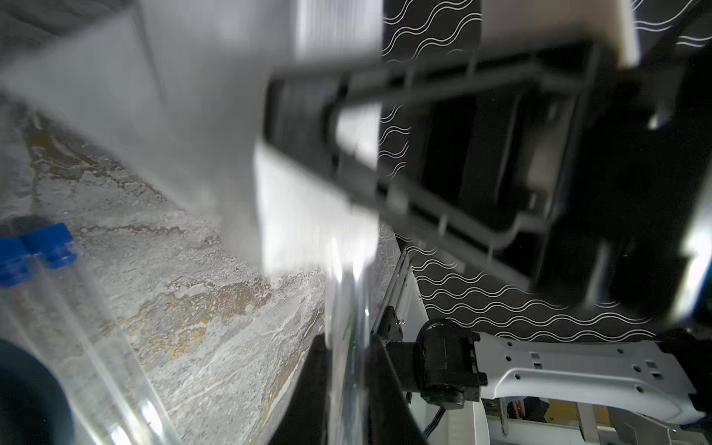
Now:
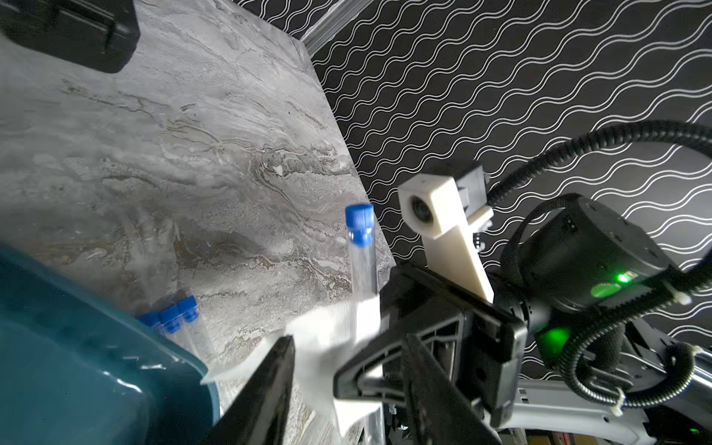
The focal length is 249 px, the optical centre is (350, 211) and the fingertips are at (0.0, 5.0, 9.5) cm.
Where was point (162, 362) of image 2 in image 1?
out of view
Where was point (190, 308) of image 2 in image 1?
[55, 244]
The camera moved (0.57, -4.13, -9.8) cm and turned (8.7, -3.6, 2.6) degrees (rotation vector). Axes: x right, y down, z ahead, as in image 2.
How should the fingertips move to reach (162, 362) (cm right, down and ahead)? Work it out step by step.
Match in image 1: out of view, so can't triangulate
Estimated depth ≈ 18.1 cm
Right of the camera ≈ -13.7 cm
Down from the camera ≈ 10.3 cm
From the fingertips = (right, down, depth) - fingertips = (-13.7, 10.3, 18.1) - (0.0, 5.0, 9.5) = (-13.7, 5.3, 8.6) cm
If I closed now, would that point be between the fingertips? no
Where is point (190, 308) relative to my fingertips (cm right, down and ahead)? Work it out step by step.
Match in image 1: (55, 244)
Lens distortion: small
With the camera's turn undone = (55, 244) rotated by (-8.7, 3.6, -2.6) degrees = (83, 293)
Shift in x = 83 - 190 = -107 px
Pixels from centre = 83 - 350 = -267 px
Depth = (focal length * move right - pixels from centre * move ahead) / shift = (249 * 0.57 - (-267) * (-9.8)) / (-107) = (141.93 - 2616.6) / (-107) = -2474.67 / (-107) = 23.1 cm
Right of the camera ≈ -14.8 cm
Down from the camera ≈ 8.5 cm
From the fingertips = (right, down, depth) - fingertips = (-14.8, 8.5, 23.1) - (0.0, 5.0, 9.5) = (-14.8, 3.5, 13.6) cm
If I closed now, would that point be between the fingertips? no
